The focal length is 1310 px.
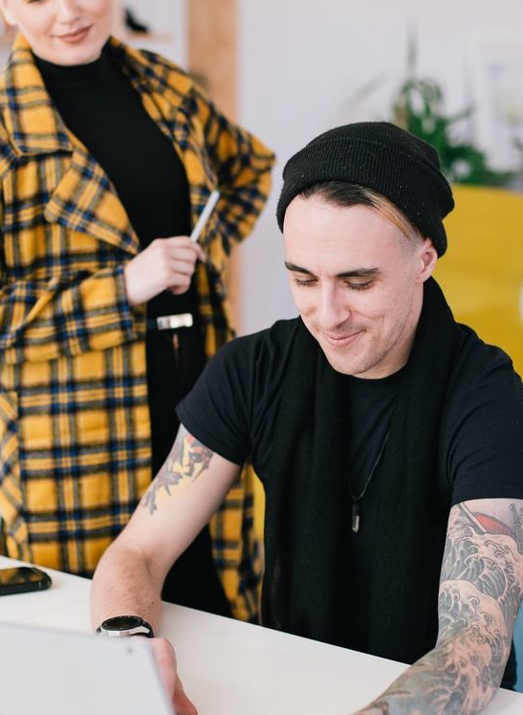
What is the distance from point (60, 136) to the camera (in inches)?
83.7

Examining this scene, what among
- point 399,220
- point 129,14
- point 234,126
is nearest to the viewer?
point 399,220

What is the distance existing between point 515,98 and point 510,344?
1835mm

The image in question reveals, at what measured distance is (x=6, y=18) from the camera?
215 centimetres

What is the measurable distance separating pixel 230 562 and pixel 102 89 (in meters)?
0.85

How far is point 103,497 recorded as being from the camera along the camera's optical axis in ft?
7.25

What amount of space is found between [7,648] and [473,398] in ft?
2.37

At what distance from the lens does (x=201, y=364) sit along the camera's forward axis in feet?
7.45

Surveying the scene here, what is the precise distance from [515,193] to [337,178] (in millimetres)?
3594

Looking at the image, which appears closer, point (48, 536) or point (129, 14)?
point (48, 536)

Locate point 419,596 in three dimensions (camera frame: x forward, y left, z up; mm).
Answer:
(1618, -193, -293)

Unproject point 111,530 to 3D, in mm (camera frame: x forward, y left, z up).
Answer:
(2229, 254, -293)

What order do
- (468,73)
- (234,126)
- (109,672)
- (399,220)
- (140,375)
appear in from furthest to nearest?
(468,73)
(234,126)
(140,375)
(399,220)
(109,672)

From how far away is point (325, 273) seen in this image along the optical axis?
1531mm

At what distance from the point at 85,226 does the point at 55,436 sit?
13.8 inches

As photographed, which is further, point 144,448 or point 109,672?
point 144,448

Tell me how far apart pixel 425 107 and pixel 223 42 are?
3.28 ft

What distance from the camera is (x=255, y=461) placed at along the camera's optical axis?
1775 millimetres

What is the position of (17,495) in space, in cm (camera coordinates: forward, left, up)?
(218, 40, -23)

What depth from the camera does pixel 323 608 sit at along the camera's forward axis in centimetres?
166

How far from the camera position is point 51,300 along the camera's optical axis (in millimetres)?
2116

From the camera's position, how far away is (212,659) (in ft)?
5.09

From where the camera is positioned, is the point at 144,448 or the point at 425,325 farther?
the point at 144,448
